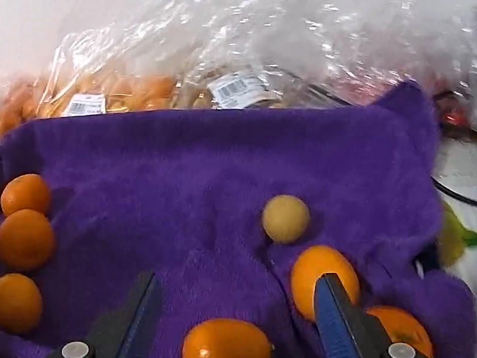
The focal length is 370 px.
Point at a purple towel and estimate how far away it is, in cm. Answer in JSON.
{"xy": [184, 164], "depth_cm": 27.7}
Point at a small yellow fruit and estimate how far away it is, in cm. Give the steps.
Pixel: (285, 219)
Edge pixels: (261, 219), (310, 219)
Span in pixels = 310 - 261 = 49 px
Physical span ≈ 2.7 cm
Distance from the camera = focal length × physical span / span in pixels = 370 × 2.7 / 49 = 20.4 cm
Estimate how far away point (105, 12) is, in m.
0.345
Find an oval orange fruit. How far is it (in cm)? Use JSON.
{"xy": [224, 352], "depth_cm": 13.4}
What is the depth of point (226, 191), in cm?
24.7
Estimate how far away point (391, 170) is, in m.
0.220
